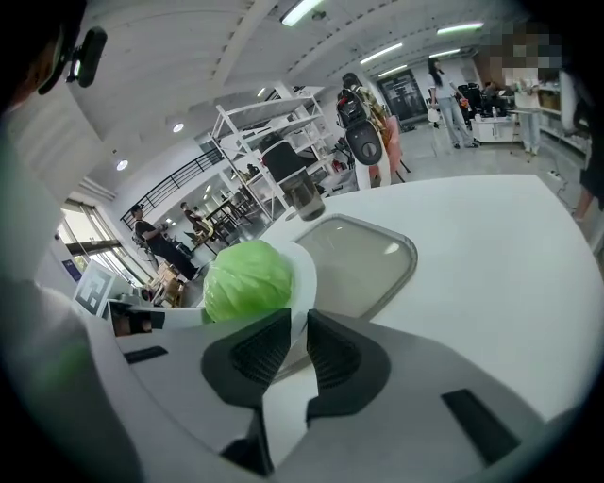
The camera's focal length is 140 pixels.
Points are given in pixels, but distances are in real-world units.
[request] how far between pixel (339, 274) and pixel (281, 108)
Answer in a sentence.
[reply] The direct distance between pixel (339, 274) and pixel (281, 108) works out to 3021mm.
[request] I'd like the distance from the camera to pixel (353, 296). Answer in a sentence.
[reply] Measured from the camera, pixel (353, 296) is 171mm away.
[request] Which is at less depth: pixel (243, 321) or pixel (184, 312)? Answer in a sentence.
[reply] Comparing how far pixel (243, 321) and pixel (184, 312) are from the camera, the nearer is pixel (243, 321).
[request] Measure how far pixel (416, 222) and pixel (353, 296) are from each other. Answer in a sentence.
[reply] The Euclidean distance from pixel (416, 222) to pixel (353, 296) measures 168mm.
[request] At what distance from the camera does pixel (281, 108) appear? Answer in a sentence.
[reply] Pixel (281, 108) has a depth from the camera of 2026mm.
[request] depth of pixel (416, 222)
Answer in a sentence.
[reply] The camera's distance to pixel (416, 222) comes out to 204mm.
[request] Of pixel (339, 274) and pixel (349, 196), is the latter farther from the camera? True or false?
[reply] true
